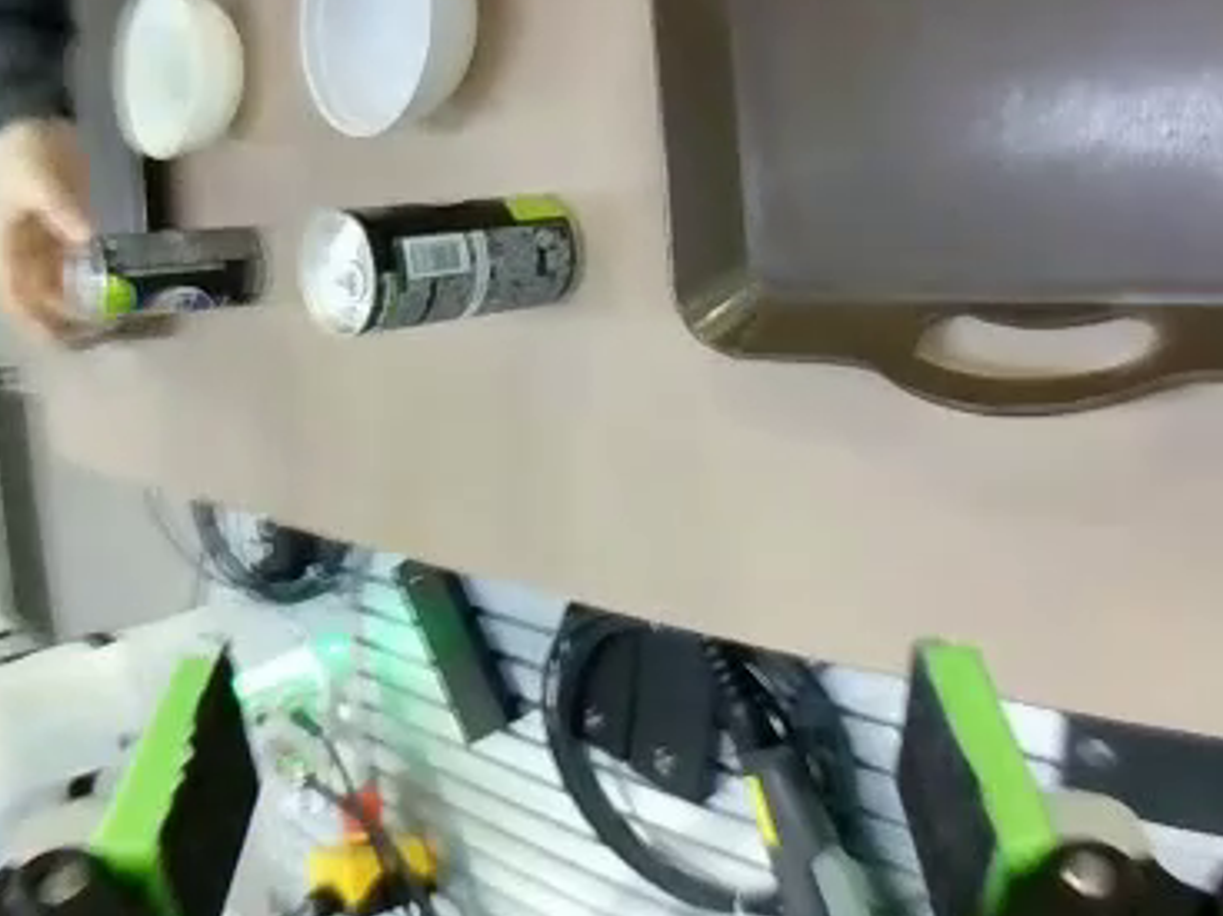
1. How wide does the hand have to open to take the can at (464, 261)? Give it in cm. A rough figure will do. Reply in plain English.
I'd estimate 5cm.
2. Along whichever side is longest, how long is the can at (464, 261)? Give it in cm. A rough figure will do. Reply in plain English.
close to 12cm
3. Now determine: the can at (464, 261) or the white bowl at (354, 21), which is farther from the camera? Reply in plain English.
My answer is the white bowl.
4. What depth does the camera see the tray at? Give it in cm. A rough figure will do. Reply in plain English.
It's about 36cm away.
